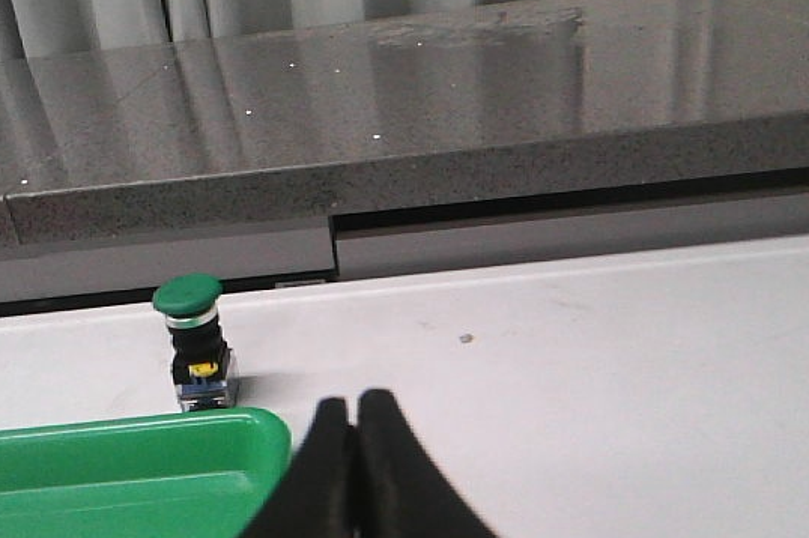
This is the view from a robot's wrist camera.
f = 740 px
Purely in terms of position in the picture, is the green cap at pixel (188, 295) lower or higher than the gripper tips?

Higher

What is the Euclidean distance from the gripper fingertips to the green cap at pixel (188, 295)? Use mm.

Roughly 303 millimeters

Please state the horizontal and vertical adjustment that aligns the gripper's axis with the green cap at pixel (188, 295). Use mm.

Left by 93 millimeters, then down by 96 millimeters

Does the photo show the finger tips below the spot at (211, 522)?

No

